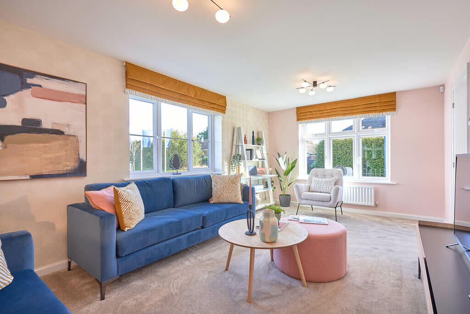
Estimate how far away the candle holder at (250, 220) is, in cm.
192.9
